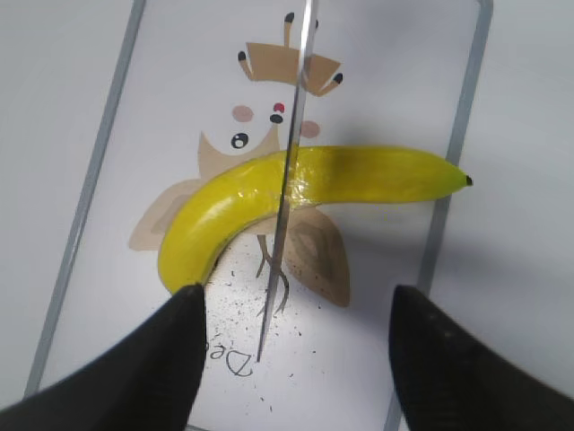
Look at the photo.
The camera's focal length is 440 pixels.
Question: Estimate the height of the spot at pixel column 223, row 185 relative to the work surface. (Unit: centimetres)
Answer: Its height is 3.8 centimeters.

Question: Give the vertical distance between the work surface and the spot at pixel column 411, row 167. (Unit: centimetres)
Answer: It's 3.9 centimeters up.

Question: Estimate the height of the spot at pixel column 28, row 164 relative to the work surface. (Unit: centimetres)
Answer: Its height is 0.0 centimeters.

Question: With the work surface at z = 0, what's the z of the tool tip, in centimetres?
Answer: I'd estimate 15.2 centimeters.

